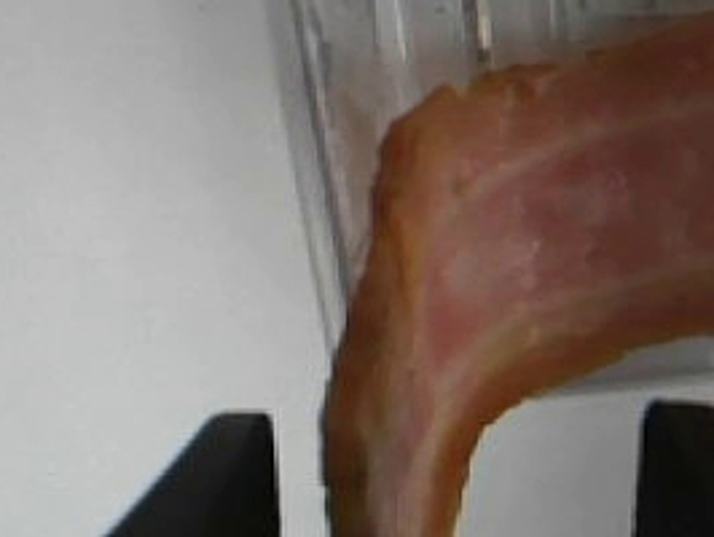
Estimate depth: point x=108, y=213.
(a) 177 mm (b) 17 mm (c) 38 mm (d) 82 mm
(a) 177 mm
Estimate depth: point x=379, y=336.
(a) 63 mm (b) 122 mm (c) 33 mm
(b) 122 mm
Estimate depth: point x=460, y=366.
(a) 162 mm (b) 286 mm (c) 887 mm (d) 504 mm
(a) 162 mm
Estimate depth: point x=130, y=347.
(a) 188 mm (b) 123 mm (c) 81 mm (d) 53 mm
(a) 188 mm
